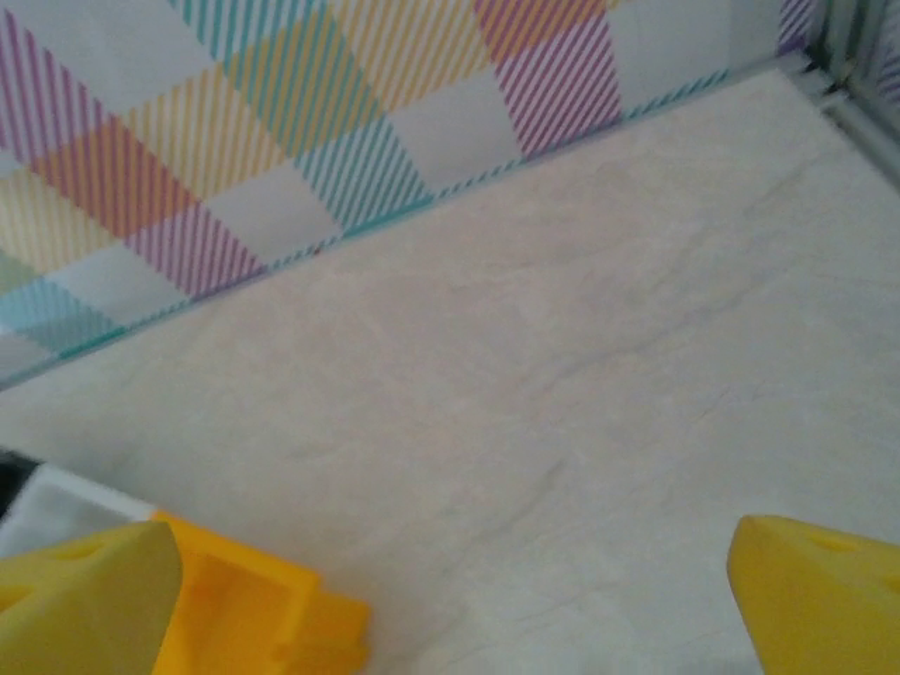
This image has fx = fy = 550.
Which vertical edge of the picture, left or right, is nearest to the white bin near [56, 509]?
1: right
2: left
2
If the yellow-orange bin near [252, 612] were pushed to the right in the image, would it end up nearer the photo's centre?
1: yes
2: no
1
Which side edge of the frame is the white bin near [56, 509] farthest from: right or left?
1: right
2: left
1
